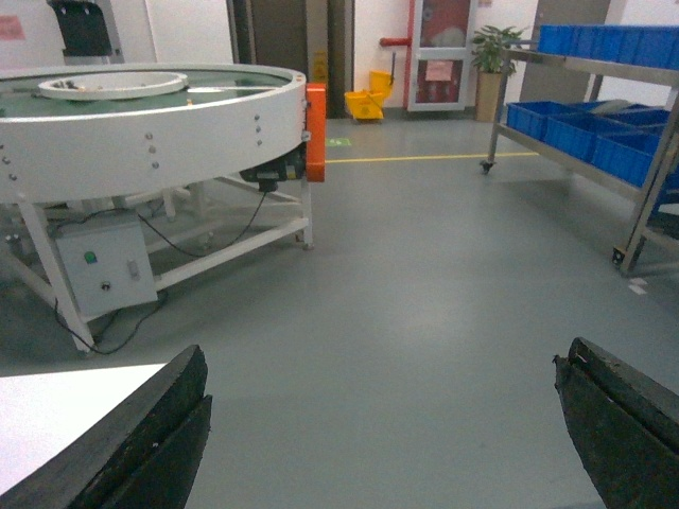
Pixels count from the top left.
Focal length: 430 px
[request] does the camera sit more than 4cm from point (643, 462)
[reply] Yes.
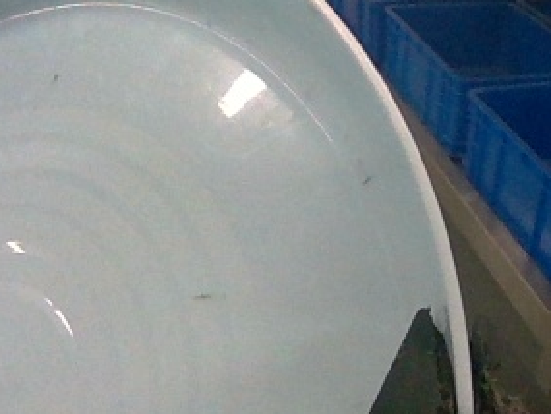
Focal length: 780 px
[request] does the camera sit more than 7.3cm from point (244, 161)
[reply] Yes.
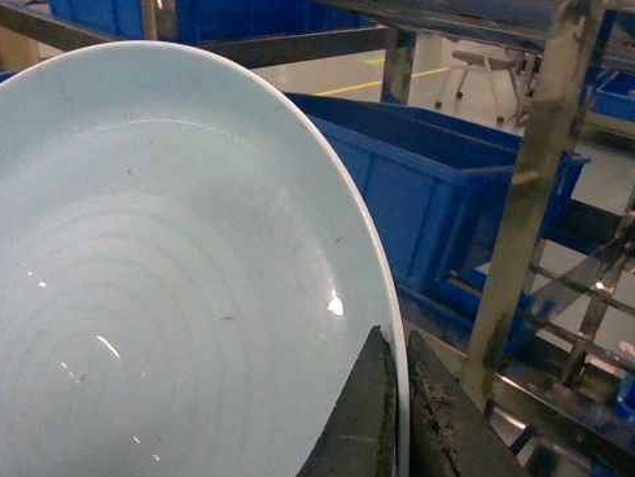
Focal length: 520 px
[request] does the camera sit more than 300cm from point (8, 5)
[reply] No.
